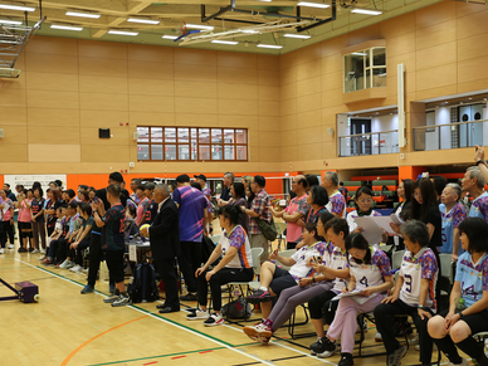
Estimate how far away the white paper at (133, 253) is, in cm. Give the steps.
Endpoints: (132, 244), (133, 261)
Real size ≈ 26.1 cm
Apparent size = √((133 - 132)² + (261 - 244)²) = 17 px
Focal length ≈ 550 px
Distance = focal length · real size / apparent size = 550 · 26.1 / 17 = 844.4 cm
